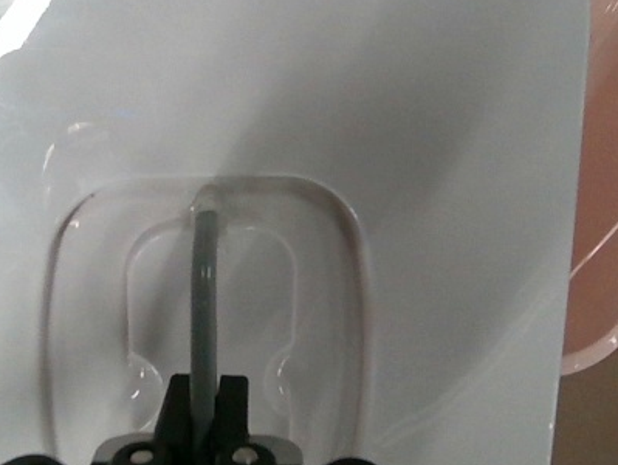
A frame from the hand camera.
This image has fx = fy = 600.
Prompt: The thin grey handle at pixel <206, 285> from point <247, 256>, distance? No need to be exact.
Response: Around 28 mm.

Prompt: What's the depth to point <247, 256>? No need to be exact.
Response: Around 179 mm.

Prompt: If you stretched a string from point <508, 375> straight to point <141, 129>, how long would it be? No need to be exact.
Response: Around 136 mm.

